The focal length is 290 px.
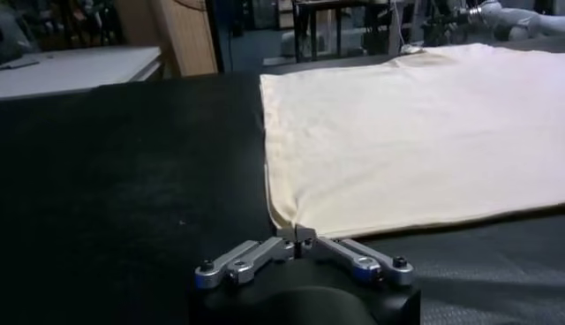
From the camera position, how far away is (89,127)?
45.0 cm

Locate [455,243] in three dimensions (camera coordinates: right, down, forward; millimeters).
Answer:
(127, 59, 211)

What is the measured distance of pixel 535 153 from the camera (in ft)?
0.955

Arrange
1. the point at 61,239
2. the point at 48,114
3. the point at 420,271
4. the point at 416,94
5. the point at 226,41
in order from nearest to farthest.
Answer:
1. the point at 420,271
2. the point at 61,239
3. the point at 416,94
4. the point at 48,114
5. the point at 226,41

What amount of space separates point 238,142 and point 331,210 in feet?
0.526

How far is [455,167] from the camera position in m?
0.285

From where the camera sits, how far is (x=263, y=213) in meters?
0.256

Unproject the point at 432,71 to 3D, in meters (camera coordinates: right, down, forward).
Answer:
(0.262, -0.160, 0.507)

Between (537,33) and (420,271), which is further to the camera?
(537,33)

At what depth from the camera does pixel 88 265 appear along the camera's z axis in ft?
0.727

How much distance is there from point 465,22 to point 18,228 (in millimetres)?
1878

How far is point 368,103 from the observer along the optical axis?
1.387 feet

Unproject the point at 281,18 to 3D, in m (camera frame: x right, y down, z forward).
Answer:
(-0.037, -2.920, 5.820)

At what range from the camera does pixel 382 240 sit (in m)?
0.244

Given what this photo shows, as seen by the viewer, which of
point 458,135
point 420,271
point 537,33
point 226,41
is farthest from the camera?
point 226,41

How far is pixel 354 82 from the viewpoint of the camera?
1.636 ft

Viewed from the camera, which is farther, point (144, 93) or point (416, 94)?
point (144, 93)

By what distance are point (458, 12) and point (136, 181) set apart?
180.8 centimetres

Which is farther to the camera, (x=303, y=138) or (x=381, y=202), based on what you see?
(x=303, y=138)

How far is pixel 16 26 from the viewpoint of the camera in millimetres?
2063

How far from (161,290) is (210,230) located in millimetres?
59

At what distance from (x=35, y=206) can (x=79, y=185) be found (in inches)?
1.65

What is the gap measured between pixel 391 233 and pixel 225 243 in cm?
14.0
